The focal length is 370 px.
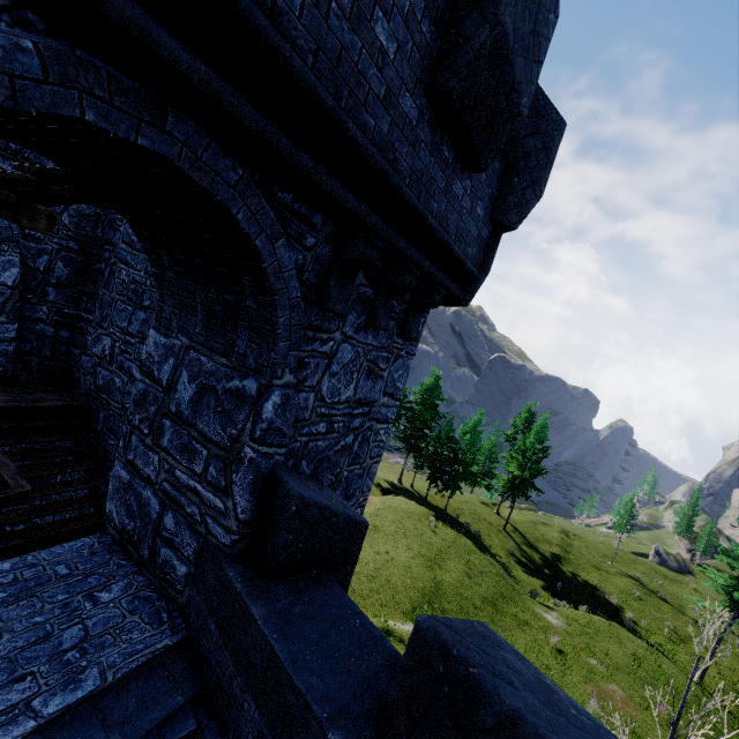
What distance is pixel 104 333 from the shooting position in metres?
8.32

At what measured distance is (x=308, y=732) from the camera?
2.47 metres

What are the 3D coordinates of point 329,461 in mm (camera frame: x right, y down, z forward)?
(-542, 1249, 5027)

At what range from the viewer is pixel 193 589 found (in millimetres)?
3838

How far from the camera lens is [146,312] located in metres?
7.54

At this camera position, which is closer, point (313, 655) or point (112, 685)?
point (313, 655)

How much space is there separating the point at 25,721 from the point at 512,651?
3.67 meters

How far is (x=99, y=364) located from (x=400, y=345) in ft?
23.2

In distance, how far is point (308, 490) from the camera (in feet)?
12.3

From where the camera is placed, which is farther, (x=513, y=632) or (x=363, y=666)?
(x=513, y=632)

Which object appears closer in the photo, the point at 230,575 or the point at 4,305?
the point at 230,575

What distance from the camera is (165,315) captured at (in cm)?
439

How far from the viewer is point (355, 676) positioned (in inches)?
111

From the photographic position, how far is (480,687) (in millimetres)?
2004

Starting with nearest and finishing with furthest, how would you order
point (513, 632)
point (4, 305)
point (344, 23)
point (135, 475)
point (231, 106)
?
point (231, 106), point (344, 23), point (135, 475), point (4, 305), point (513, 632)

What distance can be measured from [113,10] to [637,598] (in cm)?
4716

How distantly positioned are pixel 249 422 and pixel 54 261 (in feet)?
26.4

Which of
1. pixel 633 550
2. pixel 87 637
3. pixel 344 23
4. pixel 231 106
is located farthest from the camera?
pixel 633 550

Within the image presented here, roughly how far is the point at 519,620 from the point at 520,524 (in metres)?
21.7

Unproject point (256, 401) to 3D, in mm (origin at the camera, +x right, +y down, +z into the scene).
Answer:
(-1091, 308, 3580)

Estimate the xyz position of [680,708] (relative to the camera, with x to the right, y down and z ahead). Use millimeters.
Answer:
(4277, 4658, 5078)

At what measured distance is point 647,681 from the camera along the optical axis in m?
20.8

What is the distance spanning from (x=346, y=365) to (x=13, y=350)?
815 centimetres
